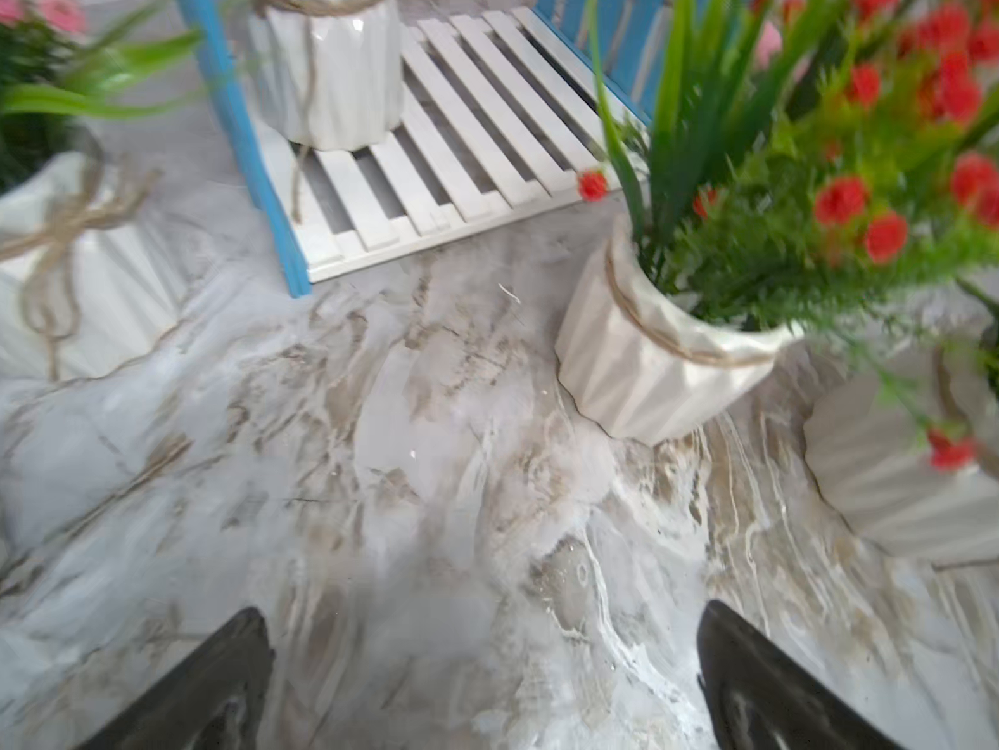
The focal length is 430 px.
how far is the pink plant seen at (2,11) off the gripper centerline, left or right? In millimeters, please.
123 left
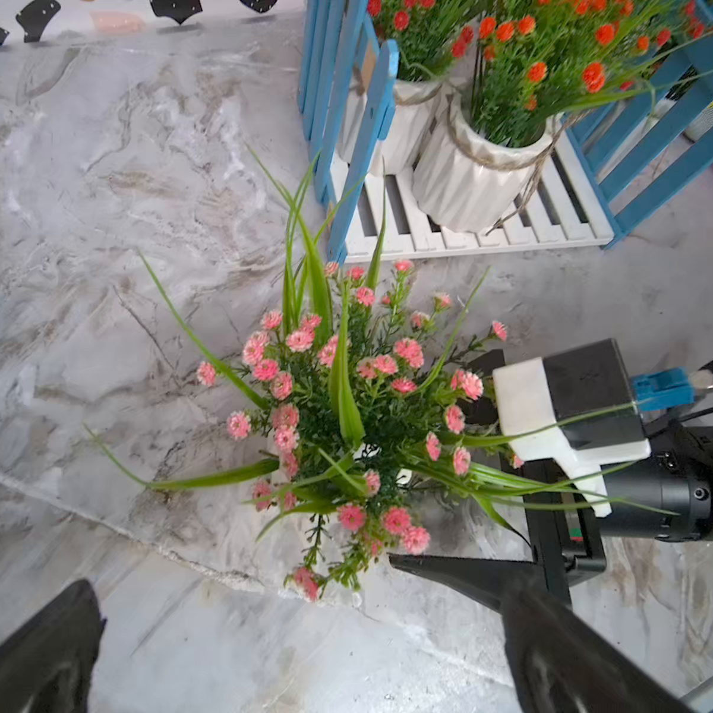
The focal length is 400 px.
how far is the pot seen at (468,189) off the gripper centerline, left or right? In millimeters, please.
133 right
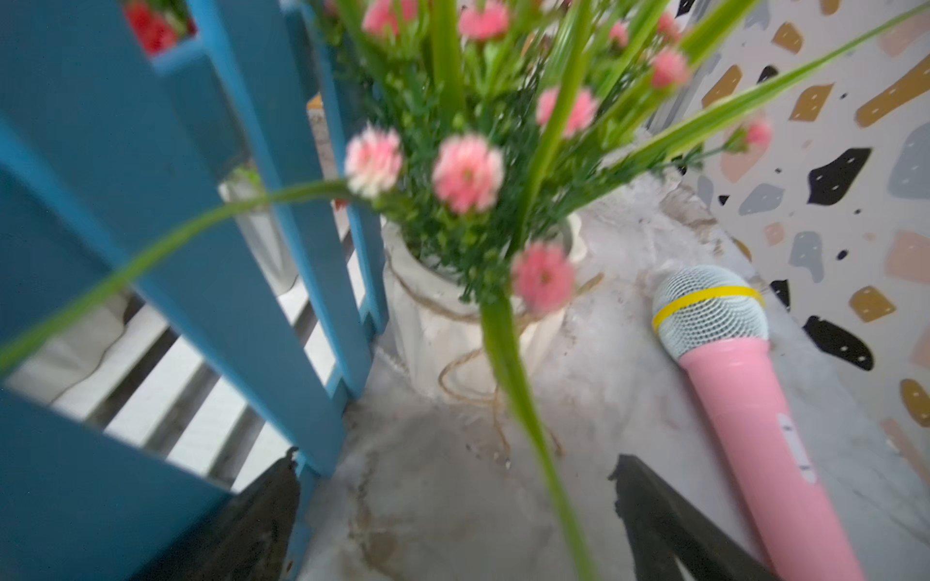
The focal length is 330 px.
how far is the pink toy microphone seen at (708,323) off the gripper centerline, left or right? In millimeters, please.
125 right
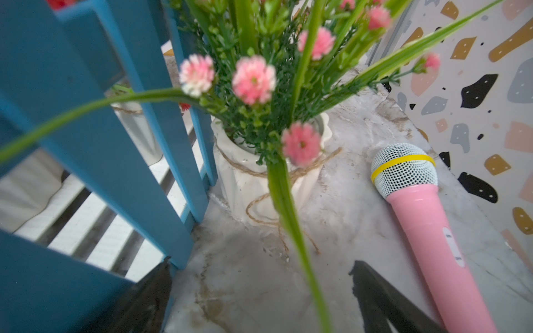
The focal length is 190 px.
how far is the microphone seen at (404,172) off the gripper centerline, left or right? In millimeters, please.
122 right
